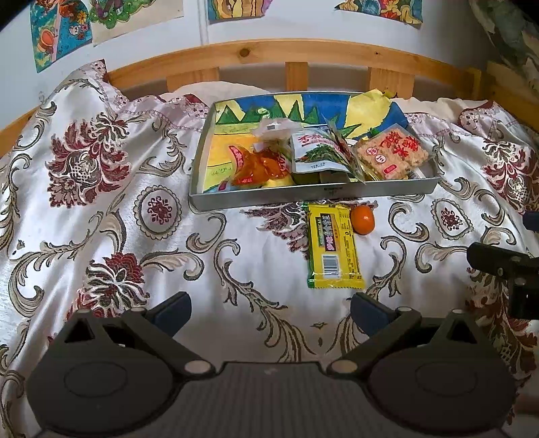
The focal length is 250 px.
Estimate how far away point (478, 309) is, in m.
0.161
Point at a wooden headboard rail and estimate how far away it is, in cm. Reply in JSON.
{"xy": [269, 50], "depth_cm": 41.1}
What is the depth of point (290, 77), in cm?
45.3
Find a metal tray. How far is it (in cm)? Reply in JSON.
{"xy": [313, 196], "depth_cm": 31.6}
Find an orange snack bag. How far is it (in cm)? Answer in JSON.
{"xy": [259, 165], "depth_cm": 32.7}
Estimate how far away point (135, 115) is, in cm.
35.7
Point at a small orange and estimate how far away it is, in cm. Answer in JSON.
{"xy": [363, 219], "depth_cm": 27.4}
